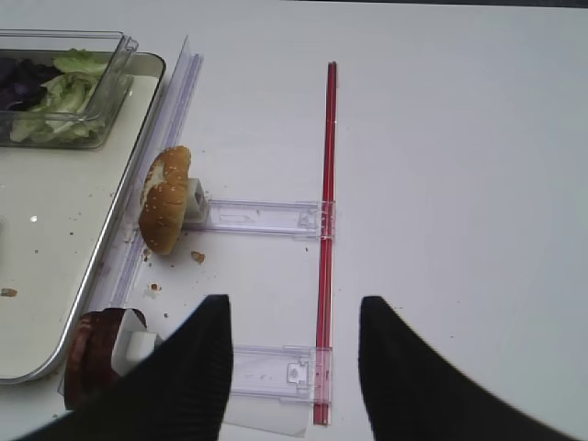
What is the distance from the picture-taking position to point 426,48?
1.832 feet

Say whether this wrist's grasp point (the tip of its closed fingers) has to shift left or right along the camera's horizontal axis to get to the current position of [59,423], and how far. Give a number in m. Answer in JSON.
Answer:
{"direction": "left", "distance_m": 0.034}

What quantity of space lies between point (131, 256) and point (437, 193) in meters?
0.283

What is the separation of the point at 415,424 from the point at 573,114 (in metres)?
0.521

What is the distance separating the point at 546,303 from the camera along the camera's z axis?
360mm

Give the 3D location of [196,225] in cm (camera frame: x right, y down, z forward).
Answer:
(-9.0, 1.7, 40.3)

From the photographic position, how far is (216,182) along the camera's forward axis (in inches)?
17.09

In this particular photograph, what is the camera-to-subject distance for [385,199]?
421mm

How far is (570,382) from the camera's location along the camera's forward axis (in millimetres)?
324

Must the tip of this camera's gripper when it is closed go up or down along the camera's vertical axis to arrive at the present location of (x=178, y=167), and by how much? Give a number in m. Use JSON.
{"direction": "up", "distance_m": 0.063}

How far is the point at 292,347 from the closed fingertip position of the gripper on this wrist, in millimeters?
231

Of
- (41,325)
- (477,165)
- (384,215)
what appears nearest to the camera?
(41,325)

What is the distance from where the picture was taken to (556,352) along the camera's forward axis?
33.7cm

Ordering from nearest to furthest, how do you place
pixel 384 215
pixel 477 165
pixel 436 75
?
pixel 384 215 → pixel 477 165 → pixel 436 75

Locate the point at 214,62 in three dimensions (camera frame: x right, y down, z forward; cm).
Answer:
(-9.9, -17.5, 54.4)

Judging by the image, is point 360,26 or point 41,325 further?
point 360,26

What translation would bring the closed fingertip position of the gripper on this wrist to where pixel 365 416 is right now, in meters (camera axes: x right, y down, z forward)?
(0.047, 0.112, 0.192)

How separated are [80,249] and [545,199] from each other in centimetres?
42.0

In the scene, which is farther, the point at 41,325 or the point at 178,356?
the point at 41,325

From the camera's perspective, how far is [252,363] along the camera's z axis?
0.332 meters

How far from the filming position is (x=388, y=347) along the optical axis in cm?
8.9

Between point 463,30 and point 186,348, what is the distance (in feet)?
1.975

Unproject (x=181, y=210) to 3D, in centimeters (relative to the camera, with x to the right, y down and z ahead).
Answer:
(-8.7, 0.3, 34.0)

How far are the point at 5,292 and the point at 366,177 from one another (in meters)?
0.325

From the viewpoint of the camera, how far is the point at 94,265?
1.206 ft

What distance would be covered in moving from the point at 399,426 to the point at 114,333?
24.9cm

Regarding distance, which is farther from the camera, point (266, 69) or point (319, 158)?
point (266, 69)
